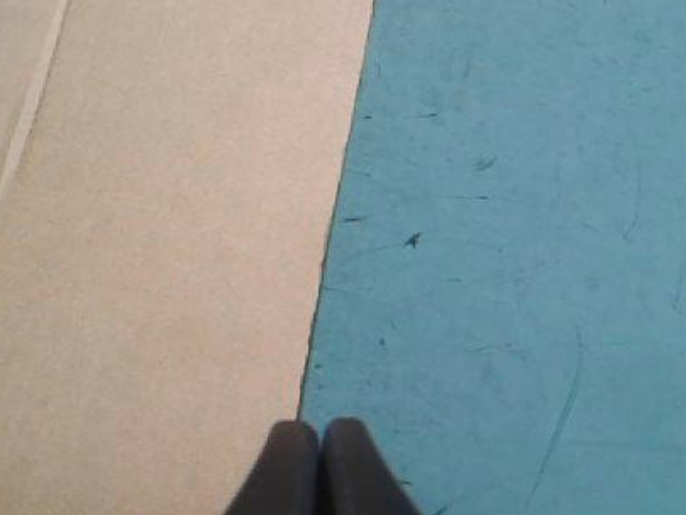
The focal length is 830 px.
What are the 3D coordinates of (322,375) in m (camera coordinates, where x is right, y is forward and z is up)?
(-0.006, 0.234, -0.033)

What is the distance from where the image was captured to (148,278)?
0.788 ft

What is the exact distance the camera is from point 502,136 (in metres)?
0.259

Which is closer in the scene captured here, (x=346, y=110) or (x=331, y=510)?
(x=331, y=510)

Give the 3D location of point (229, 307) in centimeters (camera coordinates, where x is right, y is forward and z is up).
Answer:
(-3.3, 23.8, -1.4)

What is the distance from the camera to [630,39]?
0.272m

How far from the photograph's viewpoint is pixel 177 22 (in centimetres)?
26.8

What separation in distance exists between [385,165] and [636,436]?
0.341 feet

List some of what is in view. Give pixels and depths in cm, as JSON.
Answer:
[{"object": "bare cover", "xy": [576, 232], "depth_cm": 25.0}, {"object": "box", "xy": [102, 232], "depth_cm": 24.4}]

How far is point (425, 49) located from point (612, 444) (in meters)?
0.131

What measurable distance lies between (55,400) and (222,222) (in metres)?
0.069

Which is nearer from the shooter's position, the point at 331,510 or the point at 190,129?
the point at 331,510

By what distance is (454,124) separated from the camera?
260 mm

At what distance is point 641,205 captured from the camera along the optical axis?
0.831ft

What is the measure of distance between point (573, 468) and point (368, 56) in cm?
13.7

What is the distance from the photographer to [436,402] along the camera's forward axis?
233mm

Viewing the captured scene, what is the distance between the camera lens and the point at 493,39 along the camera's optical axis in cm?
27.0
